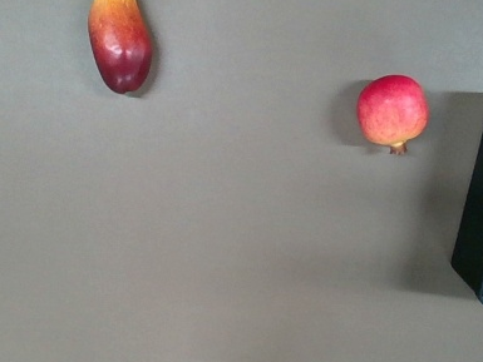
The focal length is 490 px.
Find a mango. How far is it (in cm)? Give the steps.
Location: (117, 28)
Opposite edges: (92, 45), (147, 29)
Size in pixels = √((147 - 92)² + (45 - 29)²) = 57 px
Actual size ≈ 6.5 cm
Distance = focal length · actual size / size in pixels = 490 · 6.5 / 57 = 55.9 cm
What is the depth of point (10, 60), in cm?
60.1
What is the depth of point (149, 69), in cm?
59.3
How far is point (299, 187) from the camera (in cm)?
60.9
